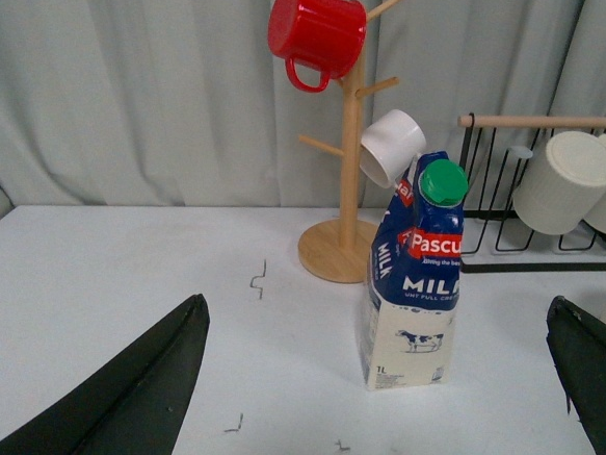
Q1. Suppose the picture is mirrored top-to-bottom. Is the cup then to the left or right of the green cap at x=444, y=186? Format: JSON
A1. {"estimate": "left"}

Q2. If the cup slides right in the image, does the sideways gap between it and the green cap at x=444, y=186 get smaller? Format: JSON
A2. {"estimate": "yes"}

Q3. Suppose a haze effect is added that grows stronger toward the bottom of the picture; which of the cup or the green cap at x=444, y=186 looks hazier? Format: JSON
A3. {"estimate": "the green cap"}

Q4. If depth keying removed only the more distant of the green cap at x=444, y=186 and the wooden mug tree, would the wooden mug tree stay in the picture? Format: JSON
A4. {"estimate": "no"}

